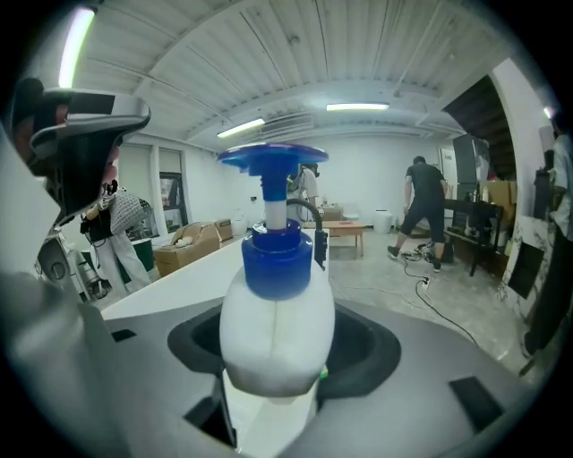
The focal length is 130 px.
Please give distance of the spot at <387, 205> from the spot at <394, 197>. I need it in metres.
Estimated: 0.293 metres.
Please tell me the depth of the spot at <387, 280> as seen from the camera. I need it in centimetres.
I'd estimate 117.3 centimetres.
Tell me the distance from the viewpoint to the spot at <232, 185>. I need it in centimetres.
That's 407.4 centimetres.
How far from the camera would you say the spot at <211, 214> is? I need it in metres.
I'd estimate 3.643 metres.
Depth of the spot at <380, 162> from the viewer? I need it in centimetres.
278.4 centimetres from the camera.
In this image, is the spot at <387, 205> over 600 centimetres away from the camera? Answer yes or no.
No
